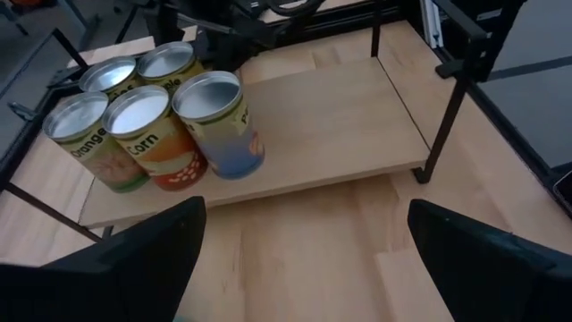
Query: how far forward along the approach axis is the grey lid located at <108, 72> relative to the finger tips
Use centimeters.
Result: The grey lid located at <108, 72> is 25 cm ahead.
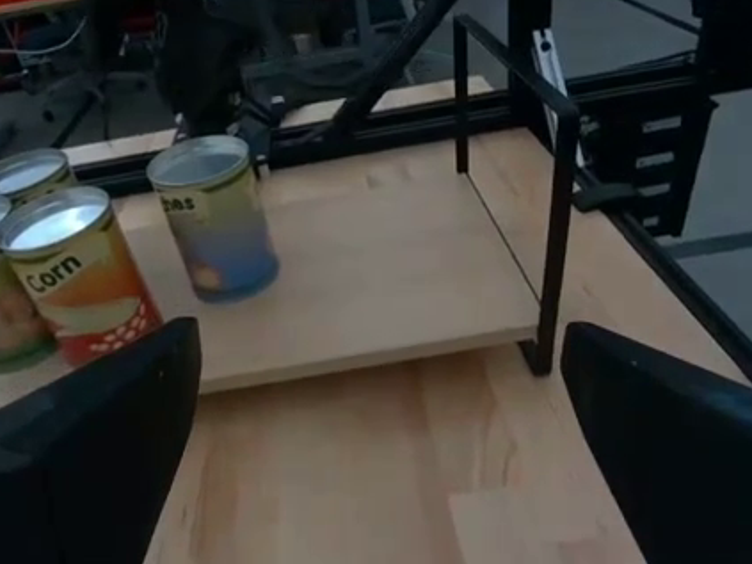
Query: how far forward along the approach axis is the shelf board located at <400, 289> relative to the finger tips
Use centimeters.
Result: The shelf board located at <400, 289> is 26 cm ahead.
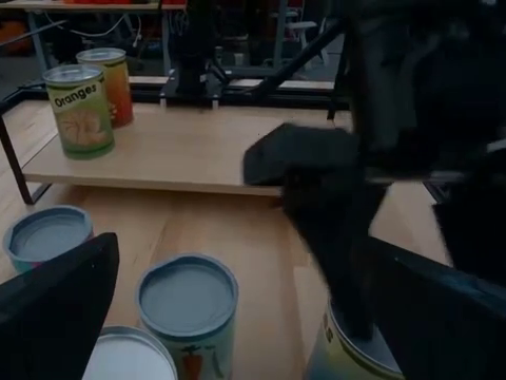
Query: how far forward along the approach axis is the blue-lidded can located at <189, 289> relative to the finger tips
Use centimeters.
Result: The blue-lidded can located at <189, 289> is 7 cm ahead.
